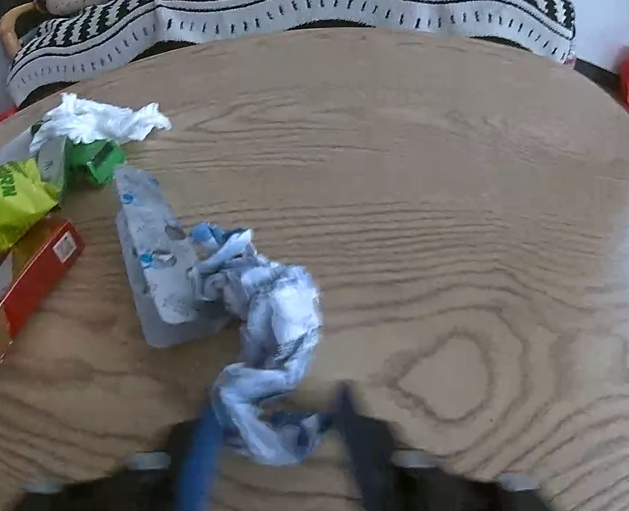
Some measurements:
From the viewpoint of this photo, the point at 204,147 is 0.225 meters away.
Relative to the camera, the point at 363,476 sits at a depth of 0.075 meters.
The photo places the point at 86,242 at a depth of 0.186 meters.
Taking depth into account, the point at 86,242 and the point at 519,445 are 0.248 meters apart.
